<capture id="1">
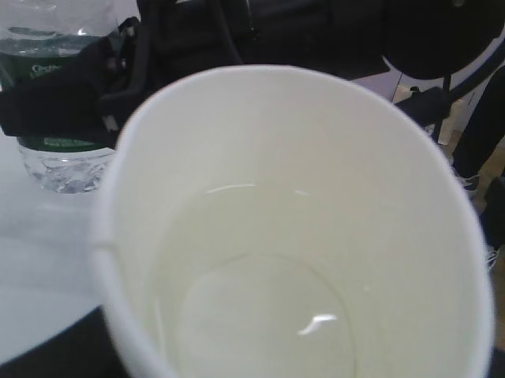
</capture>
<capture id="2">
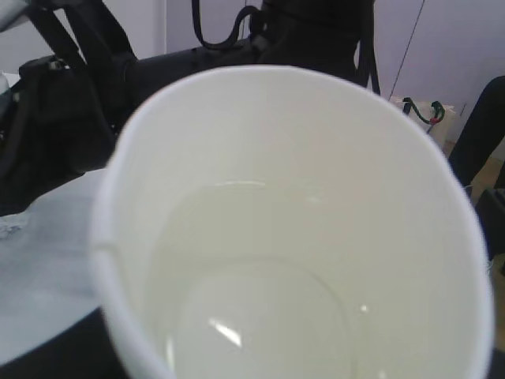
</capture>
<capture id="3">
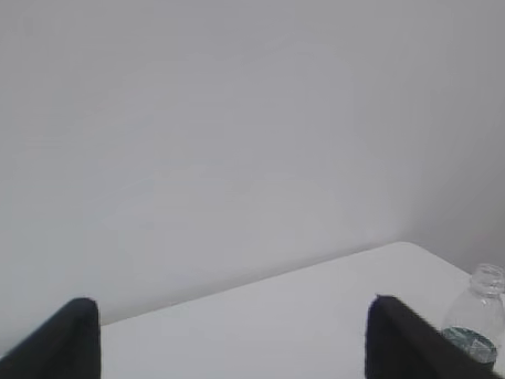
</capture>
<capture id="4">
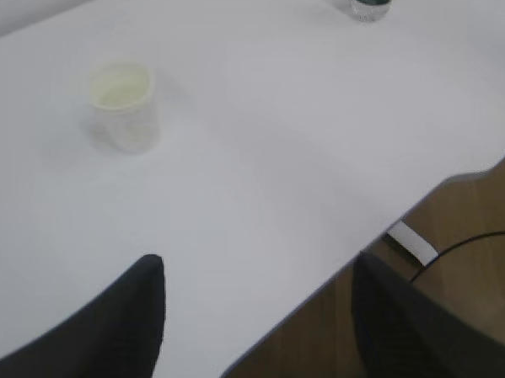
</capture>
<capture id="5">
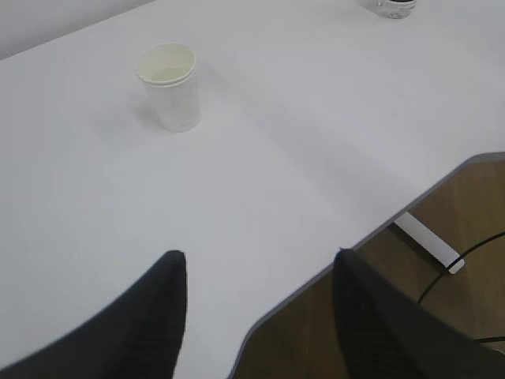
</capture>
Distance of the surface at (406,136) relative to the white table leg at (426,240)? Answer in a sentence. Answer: The direct distance between the white table leg at (426,240) and the surface at (406,136) works out to 72.0 centimetres.
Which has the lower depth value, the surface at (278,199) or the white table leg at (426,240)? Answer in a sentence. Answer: Out of the surface at (278,199) and the white table leg at (426,240), closest to the camera is the surface at (278,199).
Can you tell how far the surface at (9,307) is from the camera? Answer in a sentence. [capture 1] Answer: The z-distance from the camera to the surface at (9,307) is 21.1 centimetres.
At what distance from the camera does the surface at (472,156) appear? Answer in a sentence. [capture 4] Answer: Looking through the camera, the surface at (472,156) is about 46.6 centimetres away.
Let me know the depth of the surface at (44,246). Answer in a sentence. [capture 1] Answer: In camera coordinates, the surface at (44,246) has a depth of 24.8 centimetres.
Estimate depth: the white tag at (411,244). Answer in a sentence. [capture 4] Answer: The z-distance from the camera to the white tag at (411,244) is 110.6 centimetres.
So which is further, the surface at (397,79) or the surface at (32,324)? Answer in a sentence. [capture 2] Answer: Between the surface at (397,79) and the surface at (32,324), the more distant from the lens is the surface at (397,79).
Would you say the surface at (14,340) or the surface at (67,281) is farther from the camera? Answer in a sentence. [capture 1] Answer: Of the surface at (14,340) and the surface at (67,281), the one with the larger depth is the surface at (67,281).
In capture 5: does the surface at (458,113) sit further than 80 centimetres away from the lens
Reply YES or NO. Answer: NO
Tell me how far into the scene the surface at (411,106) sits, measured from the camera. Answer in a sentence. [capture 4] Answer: From where the picture was taken, the surface at (411,106) is about 50.9 centimetres away.
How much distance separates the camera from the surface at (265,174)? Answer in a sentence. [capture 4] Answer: The picture puts the surface at (265,174) at a depth of 45.7 centimetres.
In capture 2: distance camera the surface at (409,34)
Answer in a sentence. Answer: Seen from the camera, the surface at (409,34) lies at a depth of 225.3 centimetres.
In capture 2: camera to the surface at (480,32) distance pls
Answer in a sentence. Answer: Judging by eye, the surface at (480,32) is 218.8 centimetres from the camera.
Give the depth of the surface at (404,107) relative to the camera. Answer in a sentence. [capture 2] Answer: Seen from the camera, the surface at (404,107) lies at a depth of 246.7 centimetres.
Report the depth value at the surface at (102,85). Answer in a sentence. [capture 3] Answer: Along the camera's viewing axis, the surface at (102,85) is 55.9 centimetres out.
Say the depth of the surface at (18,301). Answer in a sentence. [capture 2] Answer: From the lens, the surface at (18,301) is about 22.1 centimetres away.
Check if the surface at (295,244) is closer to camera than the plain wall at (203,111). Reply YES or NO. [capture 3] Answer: NO
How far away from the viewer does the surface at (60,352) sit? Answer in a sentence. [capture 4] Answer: The picture puts the surface at (60,352) at a depth of 7.4 centimetres.
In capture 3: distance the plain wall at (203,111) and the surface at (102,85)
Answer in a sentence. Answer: The distance of the plain wall at (203,111) from the surface at (102,85) is about 12.6 centimetres.
